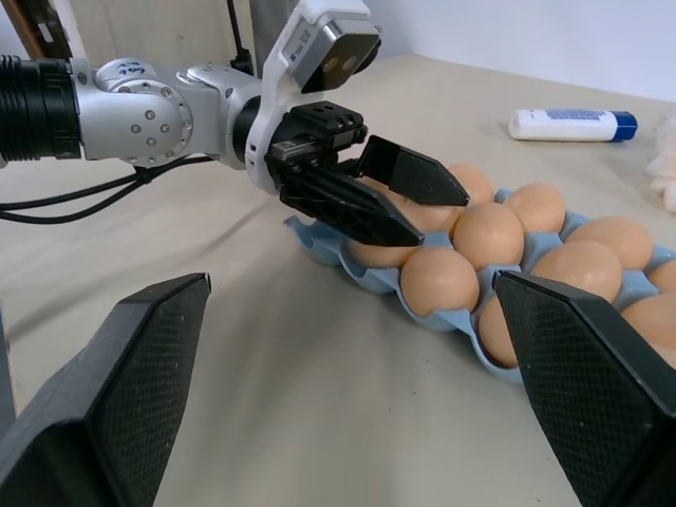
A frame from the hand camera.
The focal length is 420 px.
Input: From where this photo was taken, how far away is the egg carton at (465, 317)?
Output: 210 mm
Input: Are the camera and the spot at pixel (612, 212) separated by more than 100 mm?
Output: Yep
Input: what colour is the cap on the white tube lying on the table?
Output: the cap is dark blue.
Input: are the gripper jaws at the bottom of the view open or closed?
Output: wide open
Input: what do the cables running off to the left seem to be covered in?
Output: black rubber or plastic
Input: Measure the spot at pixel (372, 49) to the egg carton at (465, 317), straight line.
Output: 152 mm
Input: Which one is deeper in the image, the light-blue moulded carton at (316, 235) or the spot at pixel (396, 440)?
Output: The light-blue moulded carton at (316, 235)
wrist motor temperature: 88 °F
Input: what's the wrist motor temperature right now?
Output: the wrist motor is at 88 °F.
